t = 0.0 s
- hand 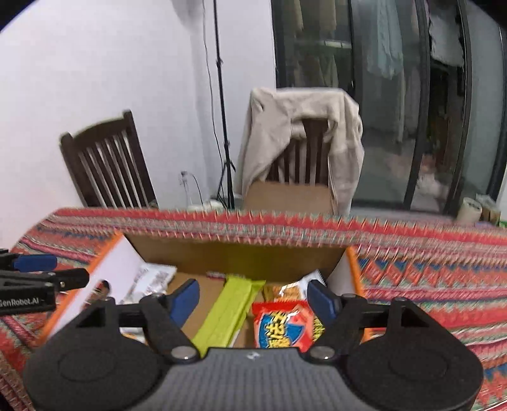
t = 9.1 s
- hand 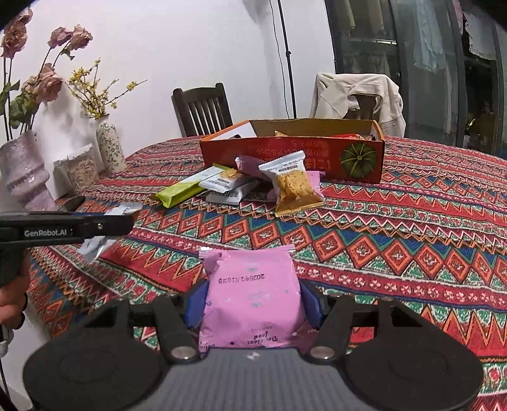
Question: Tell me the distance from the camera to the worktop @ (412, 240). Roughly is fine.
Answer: 9 inches

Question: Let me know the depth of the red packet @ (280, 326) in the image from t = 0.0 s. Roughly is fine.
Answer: 9 inches

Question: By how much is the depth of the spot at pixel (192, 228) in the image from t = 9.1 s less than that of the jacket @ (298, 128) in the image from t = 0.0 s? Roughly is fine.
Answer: 26 inches

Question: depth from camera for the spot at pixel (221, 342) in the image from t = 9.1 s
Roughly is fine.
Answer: 4 inches

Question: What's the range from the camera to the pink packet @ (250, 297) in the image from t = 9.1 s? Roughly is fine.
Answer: 5 inches

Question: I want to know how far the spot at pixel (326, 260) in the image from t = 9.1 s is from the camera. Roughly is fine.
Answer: 8 inches

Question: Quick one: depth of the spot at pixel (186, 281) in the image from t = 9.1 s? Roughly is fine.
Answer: 9 inches

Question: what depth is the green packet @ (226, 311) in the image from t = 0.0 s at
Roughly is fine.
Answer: 10 inches

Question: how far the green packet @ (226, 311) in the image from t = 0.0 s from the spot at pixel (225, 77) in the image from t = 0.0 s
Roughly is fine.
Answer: 64 inches

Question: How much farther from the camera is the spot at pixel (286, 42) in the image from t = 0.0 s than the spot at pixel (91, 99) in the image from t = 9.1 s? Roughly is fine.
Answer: 33 inches

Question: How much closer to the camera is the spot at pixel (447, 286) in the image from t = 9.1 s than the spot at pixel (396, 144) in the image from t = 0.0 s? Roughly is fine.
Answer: 69 inches

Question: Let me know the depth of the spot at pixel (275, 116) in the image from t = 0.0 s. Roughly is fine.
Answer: 38 inches

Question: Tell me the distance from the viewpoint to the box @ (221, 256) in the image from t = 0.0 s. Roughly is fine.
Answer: 12 inches

